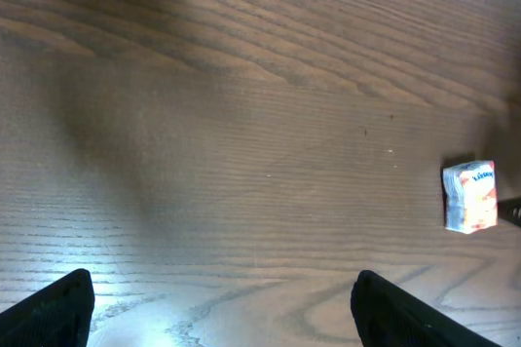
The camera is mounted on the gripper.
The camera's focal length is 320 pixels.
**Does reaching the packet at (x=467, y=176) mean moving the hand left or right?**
right

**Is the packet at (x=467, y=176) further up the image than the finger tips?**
yes

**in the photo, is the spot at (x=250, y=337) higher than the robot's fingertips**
no

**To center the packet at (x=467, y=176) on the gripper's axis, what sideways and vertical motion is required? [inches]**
right 10.5 inches, then down 3.0 inches

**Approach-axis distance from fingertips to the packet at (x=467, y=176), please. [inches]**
9.1 inches

